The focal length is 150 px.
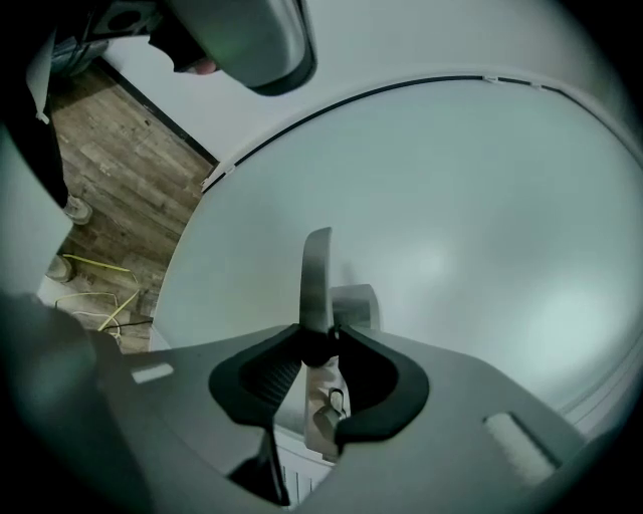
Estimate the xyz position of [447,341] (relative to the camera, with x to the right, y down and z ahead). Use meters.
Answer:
(0.121, 0.084, 0.110)

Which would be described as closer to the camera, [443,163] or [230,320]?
[443,163]

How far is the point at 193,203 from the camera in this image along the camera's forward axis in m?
0.796

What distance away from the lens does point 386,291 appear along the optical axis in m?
0.163

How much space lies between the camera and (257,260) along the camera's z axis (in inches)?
12.05

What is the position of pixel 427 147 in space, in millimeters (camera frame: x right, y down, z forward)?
(198, -204, 215)

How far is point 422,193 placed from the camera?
0.190 meters

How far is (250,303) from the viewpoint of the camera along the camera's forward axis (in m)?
0.272

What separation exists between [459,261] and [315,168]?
0.336m

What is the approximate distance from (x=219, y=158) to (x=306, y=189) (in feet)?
2.950

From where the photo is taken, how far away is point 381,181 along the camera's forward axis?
233mm

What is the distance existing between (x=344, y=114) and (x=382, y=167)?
343 mm

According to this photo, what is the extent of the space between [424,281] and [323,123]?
1.863 ft

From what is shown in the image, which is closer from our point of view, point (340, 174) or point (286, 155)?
point (340, 174)

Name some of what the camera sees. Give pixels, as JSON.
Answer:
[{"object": "handle", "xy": [318, 282]}]

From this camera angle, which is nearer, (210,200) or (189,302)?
(189,302)

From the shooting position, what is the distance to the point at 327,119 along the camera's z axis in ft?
1.406

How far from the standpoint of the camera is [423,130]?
23.3 centimetres
